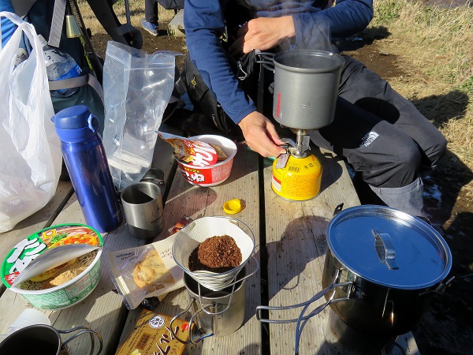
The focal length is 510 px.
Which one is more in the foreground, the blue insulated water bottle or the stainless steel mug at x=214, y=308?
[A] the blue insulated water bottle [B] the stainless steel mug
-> B
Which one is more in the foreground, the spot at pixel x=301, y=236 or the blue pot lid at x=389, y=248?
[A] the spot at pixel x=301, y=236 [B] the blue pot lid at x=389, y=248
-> B
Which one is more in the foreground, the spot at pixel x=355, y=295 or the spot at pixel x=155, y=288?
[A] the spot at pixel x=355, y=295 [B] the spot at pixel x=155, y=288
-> A
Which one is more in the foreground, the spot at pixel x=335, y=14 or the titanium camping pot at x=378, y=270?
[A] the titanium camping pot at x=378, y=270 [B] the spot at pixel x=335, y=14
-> A
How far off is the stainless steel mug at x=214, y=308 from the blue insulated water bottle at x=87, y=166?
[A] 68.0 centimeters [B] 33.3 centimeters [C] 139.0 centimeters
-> B
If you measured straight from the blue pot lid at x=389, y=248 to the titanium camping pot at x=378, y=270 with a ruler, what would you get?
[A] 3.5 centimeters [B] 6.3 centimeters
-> A
